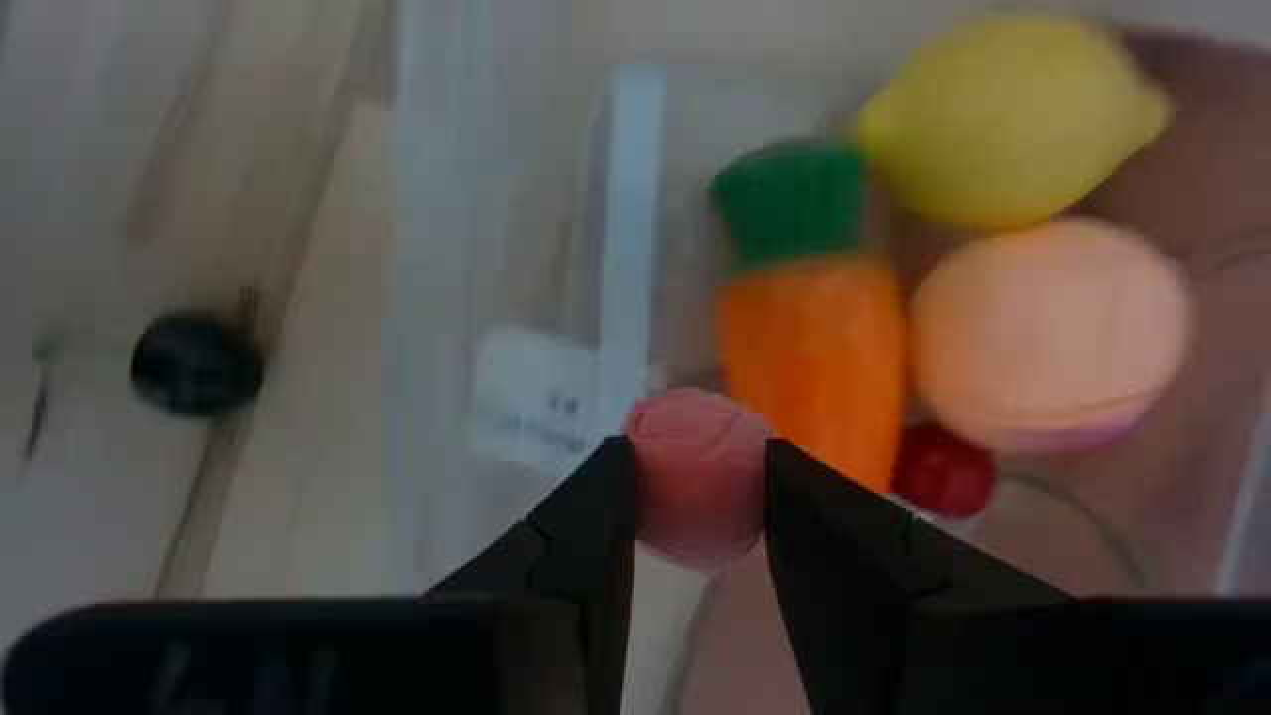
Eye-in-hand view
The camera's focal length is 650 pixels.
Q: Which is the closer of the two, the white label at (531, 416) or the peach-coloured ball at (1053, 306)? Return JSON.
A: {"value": "peach-coloured ball"}
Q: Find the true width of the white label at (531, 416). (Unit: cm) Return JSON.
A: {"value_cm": 3.2}
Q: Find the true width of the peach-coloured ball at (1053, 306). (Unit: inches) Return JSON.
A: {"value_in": 2.3}
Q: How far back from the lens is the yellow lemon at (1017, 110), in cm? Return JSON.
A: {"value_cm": 12.3}
